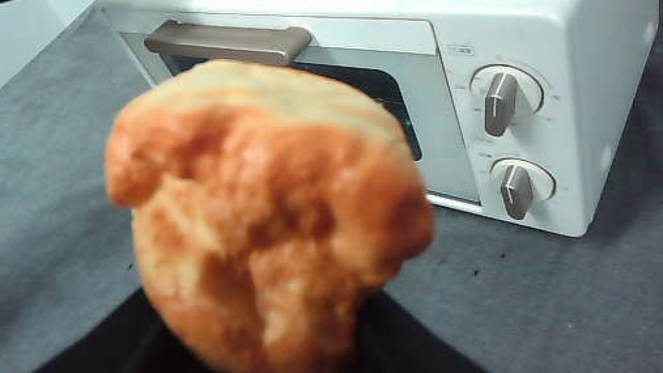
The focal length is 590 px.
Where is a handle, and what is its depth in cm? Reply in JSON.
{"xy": [275, 47], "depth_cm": 36.0}
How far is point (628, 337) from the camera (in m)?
0.34
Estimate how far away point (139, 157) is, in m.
0.08
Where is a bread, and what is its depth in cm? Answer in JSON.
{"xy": [268, 179], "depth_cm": 7.6}
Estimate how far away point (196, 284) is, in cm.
7.8
